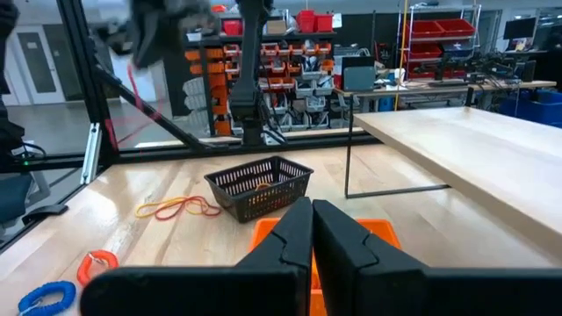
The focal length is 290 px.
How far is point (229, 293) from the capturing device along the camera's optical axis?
34mm

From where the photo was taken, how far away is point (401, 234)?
0.387 metres

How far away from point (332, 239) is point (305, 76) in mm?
2282

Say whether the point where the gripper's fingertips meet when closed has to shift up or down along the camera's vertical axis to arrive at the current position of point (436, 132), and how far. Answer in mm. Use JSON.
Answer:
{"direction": "up", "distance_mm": 50}

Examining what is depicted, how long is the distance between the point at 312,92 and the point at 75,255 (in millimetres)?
2067

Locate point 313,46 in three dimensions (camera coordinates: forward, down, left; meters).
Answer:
(2.183, -0.874, -0.242)

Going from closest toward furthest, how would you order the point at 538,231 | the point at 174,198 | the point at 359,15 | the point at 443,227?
the point at 538,231 → the point at 443,227 → the point at 174,198 → the point at 359,15

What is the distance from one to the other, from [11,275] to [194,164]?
0.376m

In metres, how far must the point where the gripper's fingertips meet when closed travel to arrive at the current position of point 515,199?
0.158

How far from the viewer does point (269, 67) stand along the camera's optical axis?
2.197 metres

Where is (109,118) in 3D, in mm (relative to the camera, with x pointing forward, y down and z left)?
(687, -99, 422)

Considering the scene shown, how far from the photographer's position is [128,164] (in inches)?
27.50

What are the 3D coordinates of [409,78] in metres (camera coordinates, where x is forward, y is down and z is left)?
(2.900, -0.831, -1.305)

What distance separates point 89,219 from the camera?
1.531 feet

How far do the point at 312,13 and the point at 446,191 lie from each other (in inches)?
78.27

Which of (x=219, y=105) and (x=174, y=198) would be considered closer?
(x=174, y=198)

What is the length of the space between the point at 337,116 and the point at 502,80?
149.0 cm

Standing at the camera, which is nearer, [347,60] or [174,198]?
[174,198]

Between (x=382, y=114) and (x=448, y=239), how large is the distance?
0.198 metres

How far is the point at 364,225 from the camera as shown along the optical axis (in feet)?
1.072

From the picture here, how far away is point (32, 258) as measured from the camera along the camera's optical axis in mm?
378

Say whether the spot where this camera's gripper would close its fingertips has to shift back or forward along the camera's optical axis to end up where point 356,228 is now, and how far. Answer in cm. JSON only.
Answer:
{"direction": "back", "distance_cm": 3.4}

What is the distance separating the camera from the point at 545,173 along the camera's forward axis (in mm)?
212

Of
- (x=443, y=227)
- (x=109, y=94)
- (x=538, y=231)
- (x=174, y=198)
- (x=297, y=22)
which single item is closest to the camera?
(x=538, y=231)

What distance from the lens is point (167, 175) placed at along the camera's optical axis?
0.625m

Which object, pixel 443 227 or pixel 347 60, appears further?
pixel 347 60

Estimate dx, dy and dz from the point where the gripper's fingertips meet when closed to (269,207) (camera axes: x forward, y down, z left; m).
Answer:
(0.347, 0.059, 0.032)
